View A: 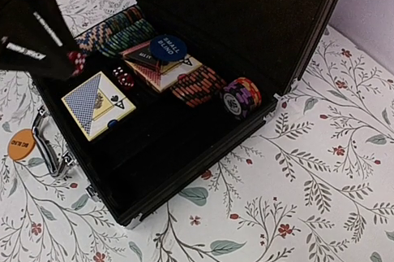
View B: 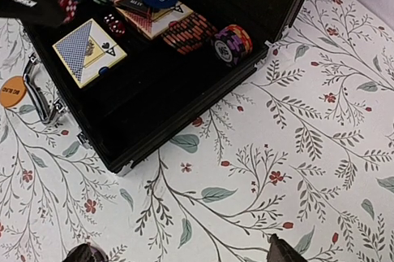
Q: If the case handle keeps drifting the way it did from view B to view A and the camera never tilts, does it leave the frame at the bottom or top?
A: bottom
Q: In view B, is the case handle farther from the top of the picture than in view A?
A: no
